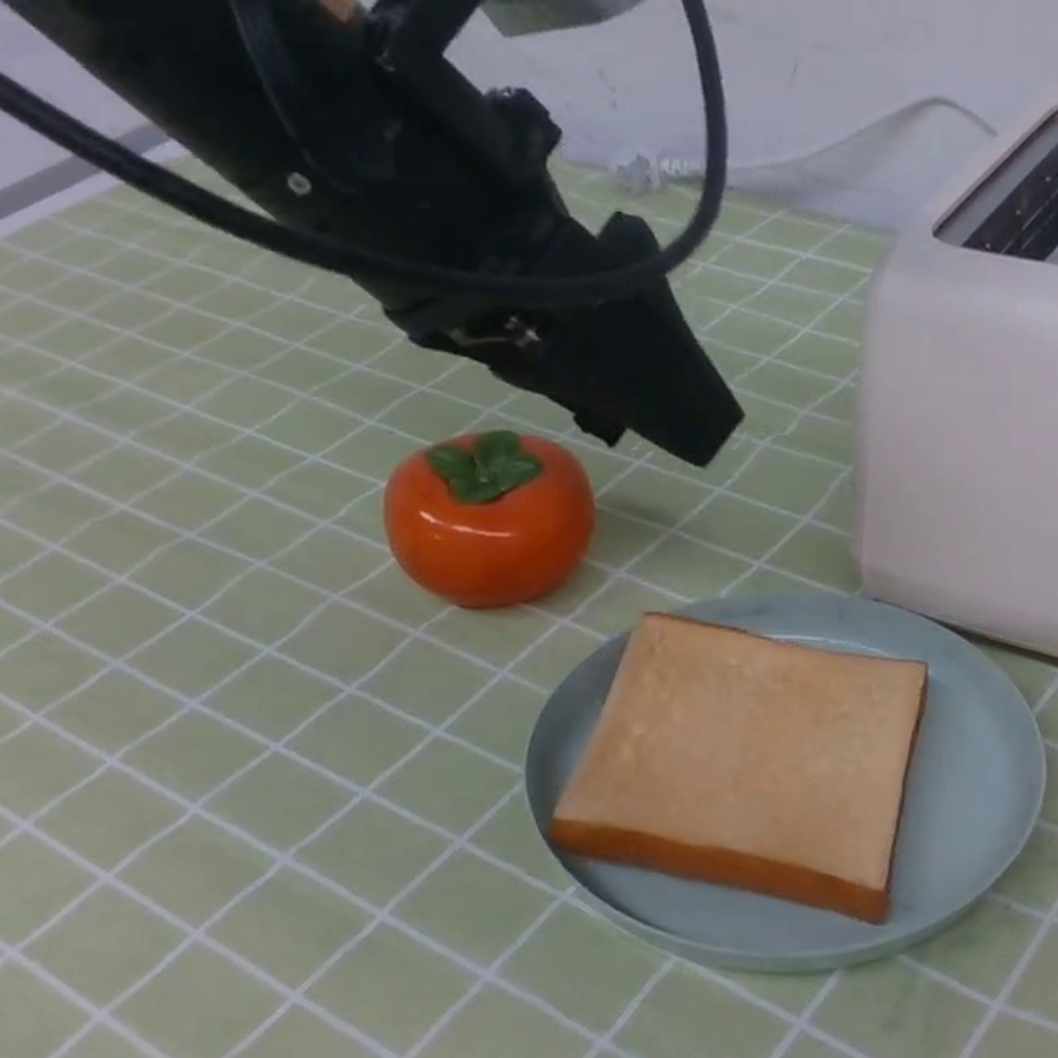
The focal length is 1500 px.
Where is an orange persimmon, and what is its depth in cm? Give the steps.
Location: (488, 501)
Edge pixels: (388, 537), (593, 502)
Apparent size = √((593 - 388)² + (537 - 502)²) = 208 px
True size ≈ 8.8 cm
Depth = focal length · true size / apparent size = 1500 · 8.8 / 208 = 63.5 cm
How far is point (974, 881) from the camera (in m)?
0.509
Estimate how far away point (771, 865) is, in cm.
50.2
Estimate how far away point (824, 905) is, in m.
0.508
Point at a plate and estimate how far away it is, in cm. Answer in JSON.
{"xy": [972, 795], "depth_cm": 54.5}
